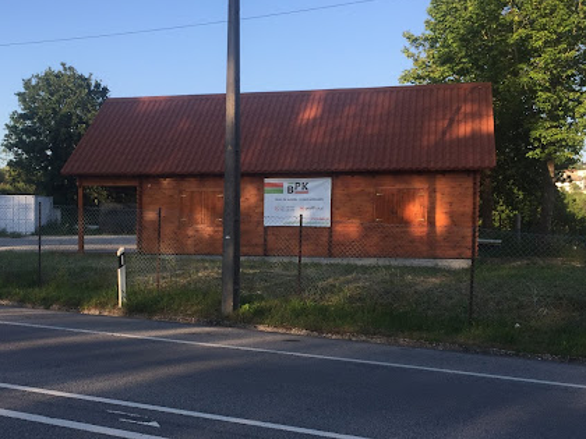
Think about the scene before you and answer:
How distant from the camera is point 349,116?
2488 centimetres

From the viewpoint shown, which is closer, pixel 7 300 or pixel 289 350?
pixel 289 350

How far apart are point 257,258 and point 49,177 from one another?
3775 cm

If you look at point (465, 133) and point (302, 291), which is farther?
point (465, 133)

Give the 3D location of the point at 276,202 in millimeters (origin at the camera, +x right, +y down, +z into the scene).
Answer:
(-543, -545, 23487)

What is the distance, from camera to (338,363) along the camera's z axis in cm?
879

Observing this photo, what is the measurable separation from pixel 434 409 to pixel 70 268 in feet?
45.2

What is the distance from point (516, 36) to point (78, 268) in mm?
18280

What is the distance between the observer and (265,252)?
23414 mm

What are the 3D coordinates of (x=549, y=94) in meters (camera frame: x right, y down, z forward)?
(9.38, -4.58, 27.20)

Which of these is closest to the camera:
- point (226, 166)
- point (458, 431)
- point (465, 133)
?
point (458, 431)

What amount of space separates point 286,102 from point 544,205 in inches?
456

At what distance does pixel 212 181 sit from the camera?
78.2 ft

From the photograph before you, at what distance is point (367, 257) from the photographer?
22703mm

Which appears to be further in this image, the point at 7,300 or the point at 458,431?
the point at 7,300

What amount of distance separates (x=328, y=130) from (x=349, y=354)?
51.7ft

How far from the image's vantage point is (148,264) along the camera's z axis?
67.4 feet

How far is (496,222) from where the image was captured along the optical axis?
4483 cm

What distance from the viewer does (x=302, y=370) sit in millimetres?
8241

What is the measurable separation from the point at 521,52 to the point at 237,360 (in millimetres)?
23840

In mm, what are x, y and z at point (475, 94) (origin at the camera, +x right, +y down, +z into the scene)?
(6089, -4195, 24660)

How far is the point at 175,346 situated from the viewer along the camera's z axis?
9.55m

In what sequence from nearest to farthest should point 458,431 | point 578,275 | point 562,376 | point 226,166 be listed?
point 458,431 < point 562,376 < point 226,166 < point 578,275
